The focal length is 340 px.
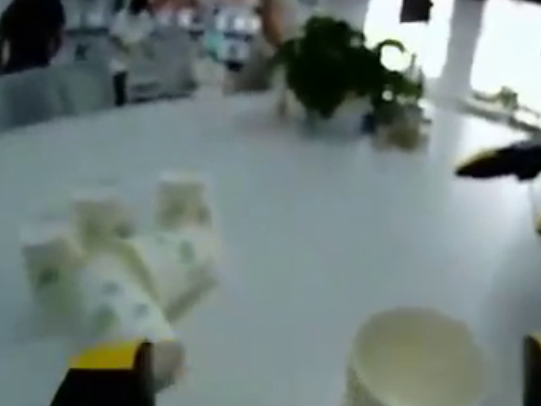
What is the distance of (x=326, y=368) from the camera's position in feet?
0.747

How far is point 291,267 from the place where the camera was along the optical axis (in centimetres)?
34.3

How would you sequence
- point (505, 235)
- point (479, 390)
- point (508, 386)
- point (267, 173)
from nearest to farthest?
point (479, 390) < point (508, 386) < point (505, 235) < point (267, 173)

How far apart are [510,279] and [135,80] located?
2.742 meters

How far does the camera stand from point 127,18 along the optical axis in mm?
3993

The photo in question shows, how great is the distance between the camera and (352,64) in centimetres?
72.4

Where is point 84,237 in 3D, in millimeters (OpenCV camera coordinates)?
(-163, 29, 262)

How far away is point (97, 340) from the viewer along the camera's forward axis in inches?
7.50

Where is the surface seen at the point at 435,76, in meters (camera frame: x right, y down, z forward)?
(2.559, -2.030, 4.660)

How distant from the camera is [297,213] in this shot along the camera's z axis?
0.450 meters

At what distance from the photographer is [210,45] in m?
4.842

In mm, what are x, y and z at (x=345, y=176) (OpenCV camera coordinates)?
(131, -46, 585)

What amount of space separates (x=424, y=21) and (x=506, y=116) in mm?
1537

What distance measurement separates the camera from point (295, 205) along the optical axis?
0.469 metres

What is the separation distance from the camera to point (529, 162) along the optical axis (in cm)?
25.7

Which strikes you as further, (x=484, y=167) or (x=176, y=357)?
(x=484, y=167)

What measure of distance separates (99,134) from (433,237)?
740 millimetres

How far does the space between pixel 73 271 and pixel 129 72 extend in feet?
8.844

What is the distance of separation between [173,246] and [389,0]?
603.0 cm

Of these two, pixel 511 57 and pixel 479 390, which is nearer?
pixel 479 390

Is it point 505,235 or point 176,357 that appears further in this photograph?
point 505,235

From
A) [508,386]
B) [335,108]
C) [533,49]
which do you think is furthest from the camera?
[533,49]

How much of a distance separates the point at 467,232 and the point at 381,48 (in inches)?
20.85
